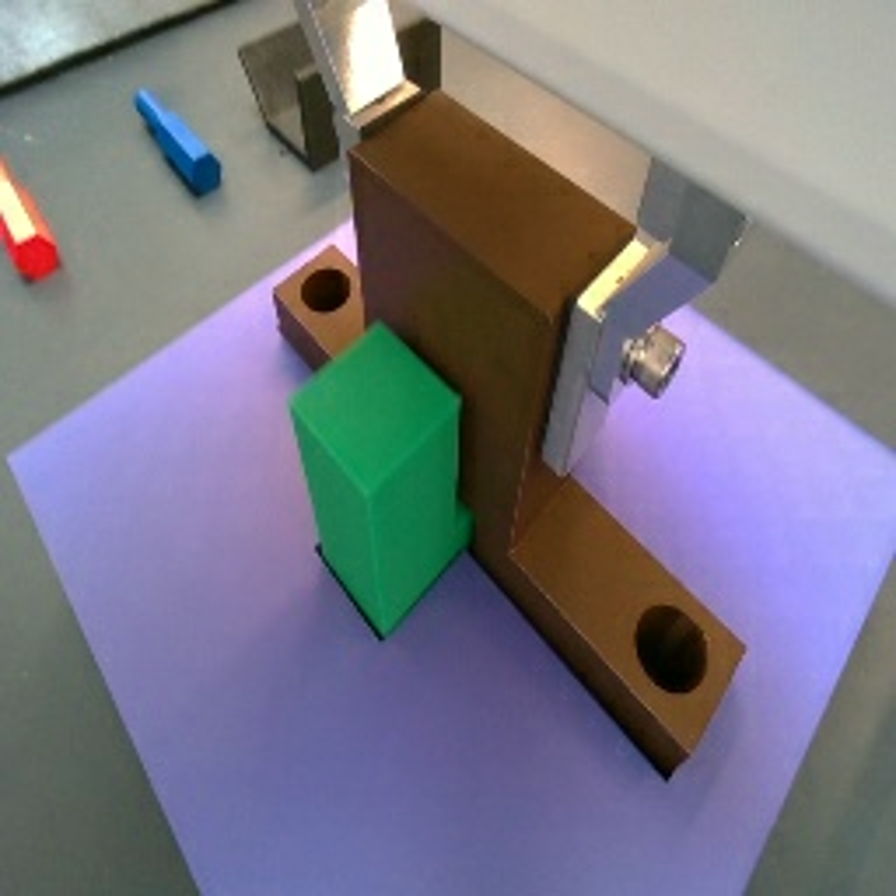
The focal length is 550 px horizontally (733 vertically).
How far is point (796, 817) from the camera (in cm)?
18.7
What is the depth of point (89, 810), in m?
0.19
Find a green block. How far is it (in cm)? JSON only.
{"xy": [376, 432], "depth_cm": 12.7}
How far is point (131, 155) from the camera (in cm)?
38.7
